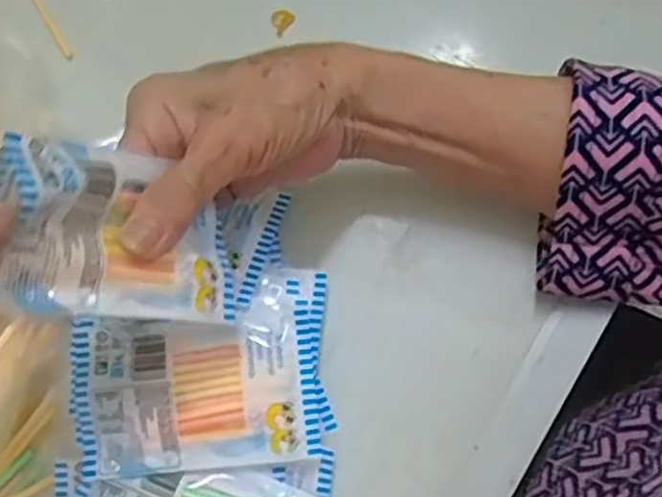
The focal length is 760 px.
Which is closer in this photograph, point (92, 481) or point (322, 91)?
point (322, 91)

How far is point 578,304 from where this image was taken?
356 millimetres

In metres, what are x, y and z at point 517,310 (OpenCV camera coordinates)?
(0.089, 0.029, 0.363)

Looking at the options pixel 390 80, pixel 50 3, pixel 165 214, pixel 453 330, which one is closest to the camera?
pixel 165 214

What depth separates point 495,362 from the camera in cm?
36.1

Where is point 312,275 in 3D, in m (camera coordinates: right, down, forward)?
(-0.009, 0.013, 0.366)

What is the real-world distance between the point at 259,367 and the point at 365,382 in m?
0.06

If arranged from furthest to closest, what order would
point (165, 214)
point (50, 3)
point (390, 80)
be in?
point (50, 3), point (390, 80), point (165, 214)

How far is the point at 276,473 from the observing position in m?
0.34

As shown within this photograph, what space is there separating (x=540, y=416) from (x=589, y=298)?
0.06 meters

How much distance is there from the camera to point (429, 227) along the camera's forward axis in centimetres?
37.7

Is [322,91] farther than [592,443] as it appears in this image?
No

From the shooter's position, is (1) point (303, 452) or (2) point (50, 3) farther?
(2) point (50, 3)

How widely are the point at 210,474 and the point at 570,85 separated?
229mm

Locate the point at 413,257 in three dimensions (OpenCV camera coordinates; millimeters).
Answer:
(41, 4, 375)

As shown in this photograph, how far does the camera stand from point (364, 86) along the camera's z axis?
0.31m

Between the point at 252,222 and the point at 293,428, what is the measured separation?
3.90 inches

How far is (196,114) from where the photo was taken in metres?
0.30

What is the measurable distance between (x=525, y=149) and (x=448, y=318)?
0.09 meters

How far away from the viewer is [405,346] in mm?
368

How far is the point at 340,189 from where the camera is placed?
1.252 ft

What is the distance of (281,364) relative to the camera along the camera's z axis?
33.4 centimetres
